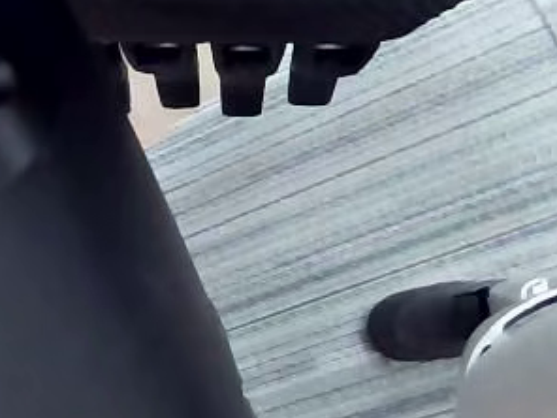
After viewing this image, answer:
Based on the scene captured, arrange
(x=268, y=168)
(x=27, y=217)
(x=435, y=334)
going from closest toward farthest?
(x=27, y=217) → (x=435, y=334) → (x=268, y=168)

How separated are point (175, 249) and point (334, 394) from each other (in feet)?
1.90

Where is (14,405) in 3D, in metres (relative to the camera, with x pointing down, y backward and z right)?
(0.023, -0.065, -0.031)

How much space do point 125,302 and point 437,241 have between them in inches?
22.97

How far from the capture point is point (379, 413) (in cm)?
60.9

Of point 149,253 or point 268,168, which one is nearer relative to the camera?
point 149,253

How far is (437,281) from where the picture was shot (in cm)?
61.6

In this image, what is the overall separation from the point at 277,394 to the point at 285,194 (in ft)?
0.73

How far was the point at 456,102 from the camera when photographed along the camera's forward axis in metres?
0.64

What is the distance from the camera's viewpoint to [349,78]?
0.68 metres

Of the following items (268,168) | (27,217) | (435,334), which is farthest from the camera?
(268,168)

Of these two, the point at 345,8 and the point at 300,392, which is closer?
the point at 345,8

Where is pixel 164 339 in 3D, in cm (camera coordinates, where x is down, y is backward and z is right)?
(1.7, -7.5, -1.5)

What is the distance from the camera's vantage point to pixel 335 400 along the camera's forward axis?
0.62 meters

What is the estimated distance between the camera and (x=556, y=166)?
1.993 feet

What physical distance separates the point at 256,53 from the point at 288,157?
0.57m

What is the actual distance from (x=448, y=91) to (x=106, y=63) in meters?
0.62

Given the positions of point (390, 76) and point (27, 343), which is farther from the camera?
point (390, 76)

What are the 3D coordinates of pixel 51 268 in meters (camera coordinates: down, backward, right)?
(0.006, -0.061, -0.025)

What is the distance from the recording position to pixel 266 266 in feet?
2.17

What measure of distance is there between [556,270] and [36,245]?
2.007 ft

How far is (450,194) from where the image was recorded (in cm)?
62.7

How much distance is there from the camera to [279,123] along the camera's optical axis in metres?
0.69
